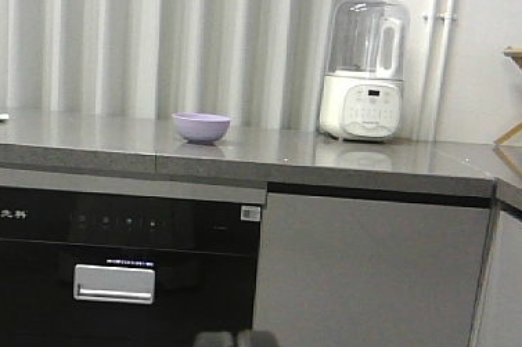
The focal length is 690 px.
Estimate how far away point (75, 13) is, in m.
1.939
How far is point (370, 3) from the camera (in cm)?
178.2
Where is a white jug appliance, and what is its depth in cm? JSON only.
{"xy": [369, 31], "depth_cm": 180.6}
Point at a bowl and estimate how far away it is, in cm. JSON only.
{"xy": [200, 127], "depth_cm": 150.4}
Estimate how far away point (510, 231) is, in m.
1.332
